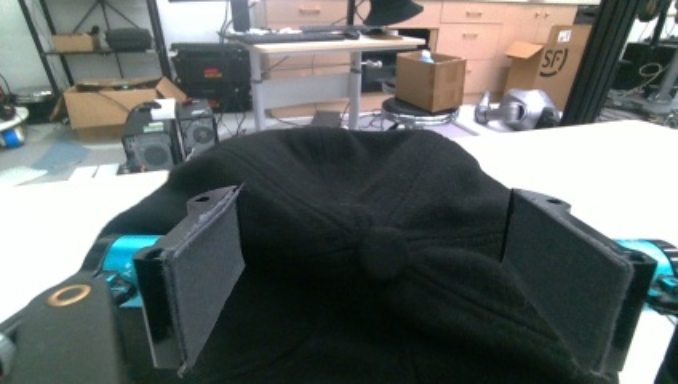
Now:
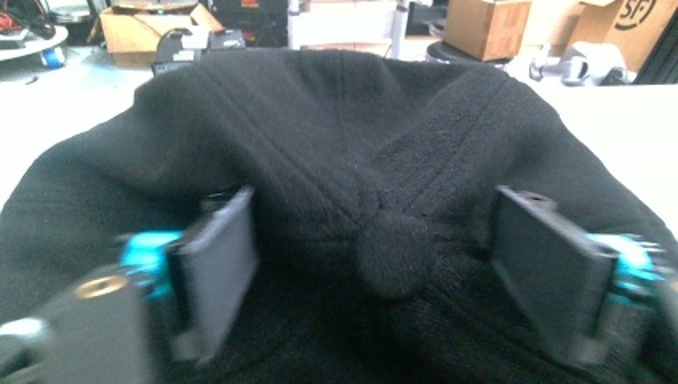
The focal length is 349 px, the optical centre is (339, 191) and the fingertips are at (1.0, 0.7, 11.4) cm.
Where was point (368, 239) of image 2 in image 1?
[366, 244]
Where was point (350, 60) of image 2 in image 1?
[327, 134]
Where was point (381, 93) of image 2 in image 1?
[353, 156]
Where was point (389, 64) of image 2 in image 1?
[356, 135]
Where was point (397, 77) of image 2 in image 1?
[364, 144]
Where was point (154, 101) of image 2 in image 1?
[192, 177]
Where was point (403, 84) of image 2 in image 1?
[369, 148]
